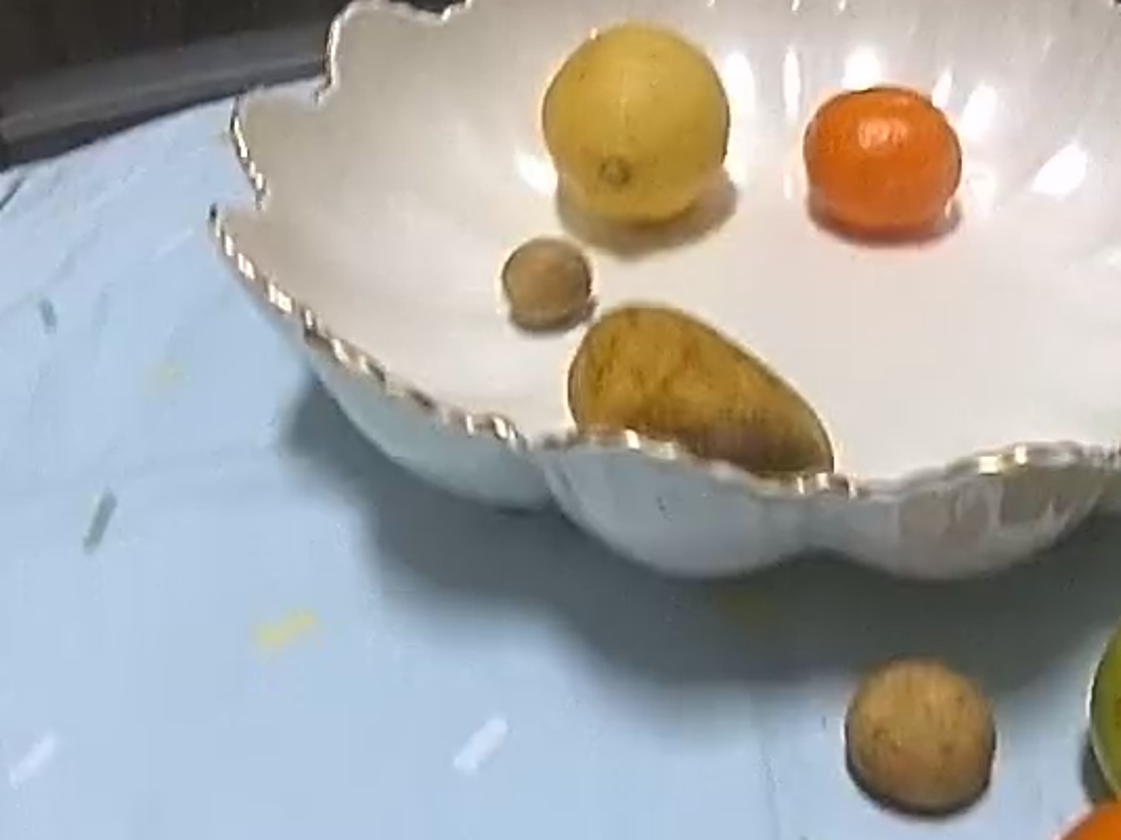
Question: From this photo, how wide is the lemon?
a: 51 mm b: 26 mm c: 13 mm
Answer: a

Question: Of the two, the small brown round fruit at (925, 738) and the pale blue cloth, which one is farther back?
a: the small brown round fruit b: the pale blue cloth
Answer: b

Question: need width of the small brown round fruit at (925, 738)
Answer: 26 mm

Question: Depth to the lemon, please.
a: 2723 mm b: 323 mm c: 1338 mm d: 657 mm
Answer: b

